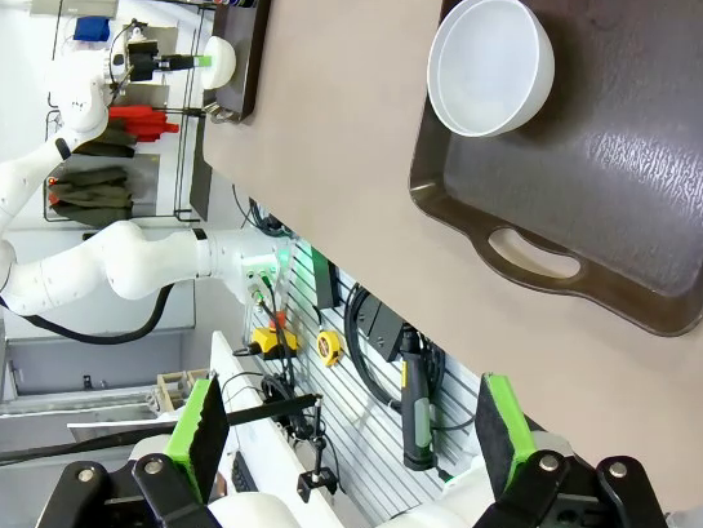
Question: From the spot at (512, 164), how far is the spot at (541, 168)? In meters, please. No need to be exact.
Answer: 0.03 m

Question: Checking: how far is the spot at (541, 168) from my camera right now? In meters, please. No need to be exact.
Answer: 0.34 m

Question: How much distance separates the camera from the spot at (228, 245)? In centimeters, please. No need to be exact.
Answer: 102 cm

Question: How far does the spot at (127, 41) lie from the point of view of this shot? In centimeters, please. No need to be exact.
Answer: 78 cm

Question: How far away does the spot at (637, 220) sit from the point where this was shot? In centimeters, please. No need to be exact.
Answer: 27 cm

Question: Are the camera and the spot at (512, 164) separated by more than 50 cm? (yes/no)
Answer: No

